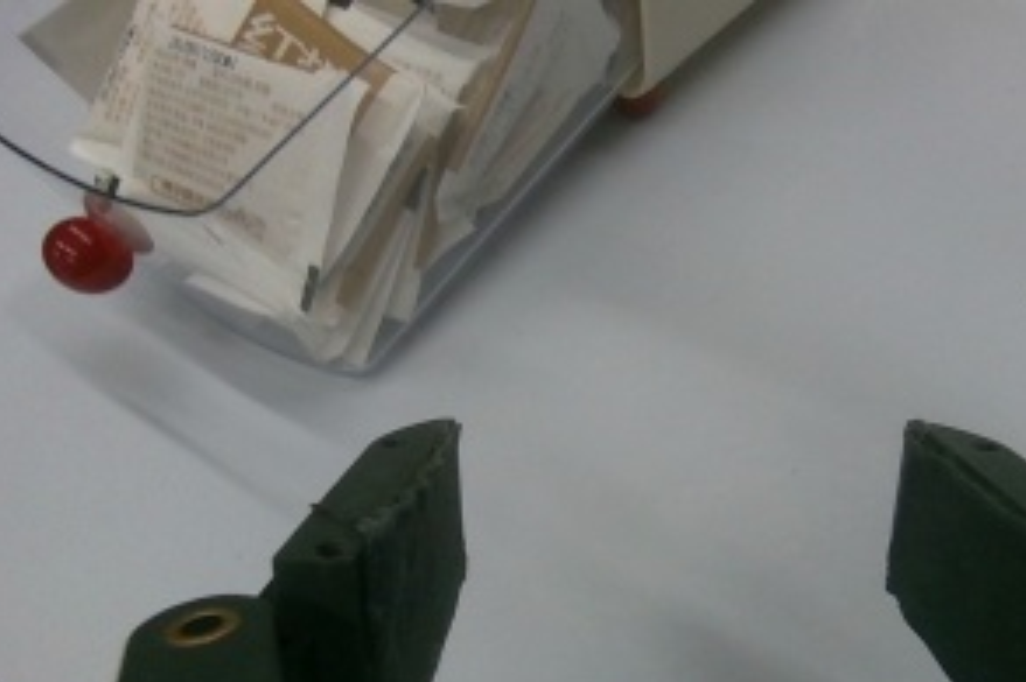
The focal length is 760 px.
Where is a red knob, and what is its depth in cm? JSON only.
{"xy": [85, 253], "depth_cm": 16.6}
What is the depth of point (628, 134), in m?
0.227
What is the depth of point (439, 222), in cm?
17.5
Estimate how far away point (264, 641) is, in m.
0.062
